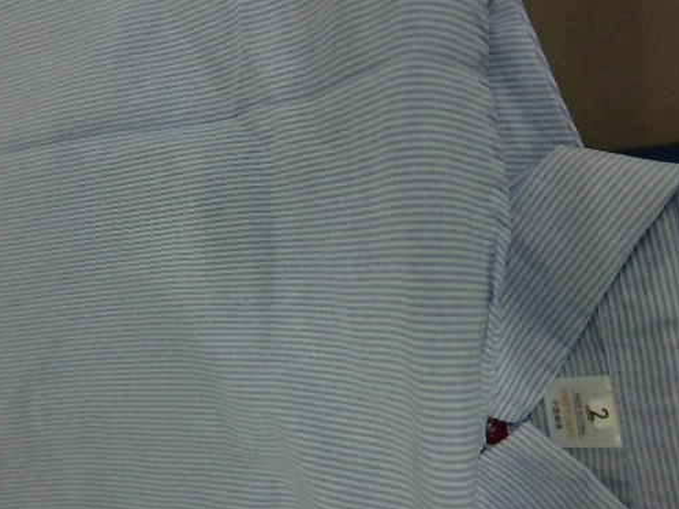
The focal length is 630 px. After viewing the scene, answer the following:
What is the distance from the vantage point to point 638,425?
0.725ft

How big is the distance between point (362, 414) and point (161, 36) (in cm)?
19.3

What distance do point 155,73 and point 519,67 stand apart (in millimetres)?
165

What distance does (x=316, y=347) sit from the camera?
0.25 m

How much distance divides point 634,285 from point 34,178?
0.924ft

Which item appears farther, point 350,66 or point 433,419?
point 350,66

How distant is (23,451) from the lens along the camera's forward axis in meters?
0.33

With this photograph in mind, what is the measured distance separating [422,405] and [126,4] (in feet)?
0.74

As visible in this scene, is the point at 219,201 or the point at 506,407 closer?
the point at 506,407

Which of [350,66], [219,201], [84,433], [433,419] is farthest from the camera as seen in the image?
[84,433]

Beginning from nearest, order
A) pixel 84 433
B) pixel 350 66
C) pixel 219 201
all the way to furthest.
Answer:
pixel 350 66, pixel 219 201, pixel 84 433

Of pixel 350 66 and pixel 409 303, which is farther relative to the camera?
pixel 350 66

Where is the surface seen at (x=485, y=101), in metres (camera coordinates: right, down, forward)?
(0.049, -0.052, 0.213)

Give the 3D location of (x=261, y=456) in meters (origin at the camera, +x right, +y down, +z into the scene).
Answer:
(-0.034, 0.087, 0.273)

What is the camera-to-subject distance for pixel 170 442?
0.959 ft

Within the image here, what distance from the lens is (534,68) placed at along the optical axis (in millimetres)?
229

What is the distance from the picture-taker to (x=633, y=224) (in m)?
0.21

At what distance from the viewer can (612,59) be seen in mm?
222

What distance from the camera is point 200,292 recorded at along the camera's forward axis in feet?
0.94

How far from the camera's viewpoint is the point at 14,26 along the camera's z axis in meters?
0.32

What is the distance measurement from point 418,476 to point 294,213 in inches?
4.33

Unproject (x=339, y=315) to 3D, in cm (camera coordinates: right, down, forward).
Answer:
(0.0, 2.3, 23.4)

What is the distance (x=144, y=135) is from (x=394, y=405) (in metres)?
0.17
